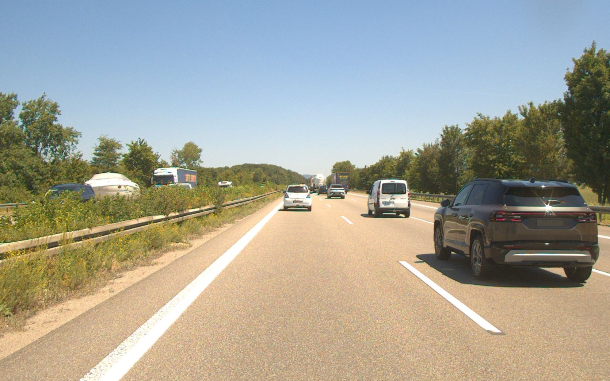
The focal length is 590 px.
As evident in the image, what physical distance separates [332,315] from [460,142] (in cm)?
6299

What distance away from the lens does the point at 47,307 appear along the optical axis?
734 cm

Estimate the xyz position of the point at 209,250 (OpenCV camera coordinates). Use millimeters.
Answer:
(-2239, 1340, 13960)

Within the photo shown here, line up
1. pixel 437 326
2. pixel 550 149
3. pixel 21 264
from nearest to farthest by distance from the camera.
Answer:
pixel 437 326
pixel 21 264
pixel 550 149

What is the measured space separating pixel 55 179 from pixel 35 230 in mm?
59172

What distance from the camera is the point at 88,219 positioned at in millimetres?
10515

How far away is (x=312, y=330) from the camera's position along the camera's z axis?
628 centimetres

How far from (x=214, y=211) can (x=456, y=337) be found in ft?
58.9

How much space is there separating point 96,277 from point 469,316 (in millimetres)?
5715

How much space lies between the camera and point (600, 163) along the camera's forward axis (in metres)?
35.4

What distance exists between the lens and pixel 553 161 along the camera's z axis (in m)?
43.2

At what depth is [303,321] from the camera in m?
6.64

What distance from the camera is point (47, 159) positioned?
66.0 m

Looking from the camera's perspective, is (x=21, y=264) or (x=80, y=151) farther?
(x=80, y=151)

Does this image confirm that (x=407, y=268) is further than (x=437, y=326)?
Yes

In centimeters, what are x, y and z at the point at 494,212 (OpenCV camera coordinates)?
(303, 33, 934)

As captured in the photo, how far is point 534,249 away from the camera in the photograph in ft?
26.5

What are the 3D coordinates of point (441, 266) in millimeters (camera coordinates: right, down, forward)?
(2642, 1399, 11346)

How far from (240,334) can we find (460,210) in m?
6.11

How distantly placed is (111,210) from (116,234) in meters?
1.64

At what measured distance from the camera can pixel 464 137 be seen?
191ft

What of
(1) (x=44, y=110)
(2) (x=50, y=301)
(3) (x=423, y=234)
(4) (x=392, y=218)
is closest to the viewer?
(2) (x=50, y=301)

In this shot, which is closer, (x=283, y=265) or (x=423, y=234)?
(x=283, y=265)
